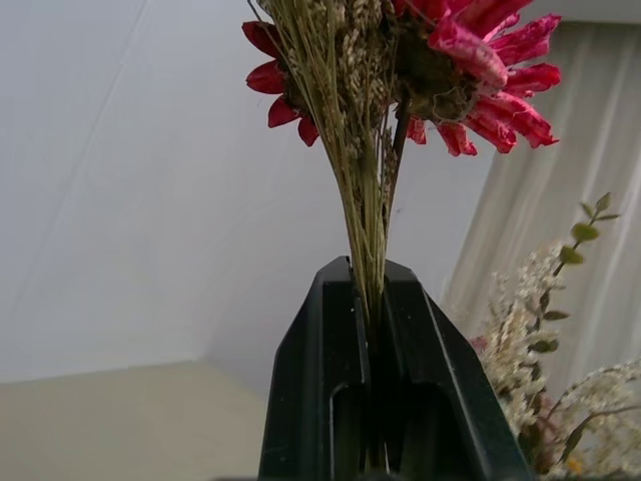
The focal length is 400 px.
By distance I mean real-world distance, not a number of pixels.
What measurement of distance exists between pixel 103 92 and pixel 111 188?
124 mm

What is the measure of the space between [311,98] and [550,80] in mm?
59

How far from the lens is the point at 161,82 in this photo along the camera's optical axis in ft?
1.799

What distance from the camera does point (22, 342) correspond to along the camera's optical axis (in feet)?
1.579

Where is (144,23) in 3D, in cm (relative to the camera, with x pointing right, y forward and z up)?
(-22.7, 50.1, 28.7)

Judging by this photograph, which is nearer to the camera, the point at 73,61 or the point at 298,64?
the point at 298,64

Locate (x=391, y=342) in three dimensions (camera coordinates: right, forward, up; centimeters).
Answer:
(1.2, 6.7, -1.7)

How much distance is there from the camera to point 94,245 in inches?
20.93

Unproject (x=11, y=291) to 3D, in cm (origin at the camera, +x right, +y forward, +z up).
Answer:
(-36.0, 45.2, -5.3)

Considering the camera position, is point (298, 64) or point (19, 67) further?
point (19, 67)

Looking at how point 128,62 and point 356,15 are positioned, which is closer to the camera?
point 356,15

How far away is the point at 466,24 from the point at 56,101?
1.630ft

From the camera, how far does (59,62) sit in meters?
0.430

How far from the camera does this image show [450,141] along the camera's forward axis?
0.375 ft

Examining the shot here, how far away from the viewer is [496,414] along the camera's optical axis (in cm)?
6.0

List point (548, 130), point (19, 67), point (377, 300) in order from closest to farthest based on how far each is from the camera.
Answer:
point (377, 300), point (548, 130), point (19, 67)

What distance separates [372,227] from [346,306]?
19 millimetres

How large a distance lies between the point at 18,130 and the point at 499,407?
20.54 inches

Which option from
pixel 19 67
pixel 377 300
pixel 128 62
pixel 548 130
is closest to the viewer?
pixel 377 300

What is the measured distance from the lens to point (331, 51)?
3.28 inches

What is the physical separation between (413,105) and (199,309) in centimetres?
74.9

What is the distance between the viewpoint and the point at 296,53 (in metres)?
0.086

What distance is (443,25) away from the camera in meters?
0.082
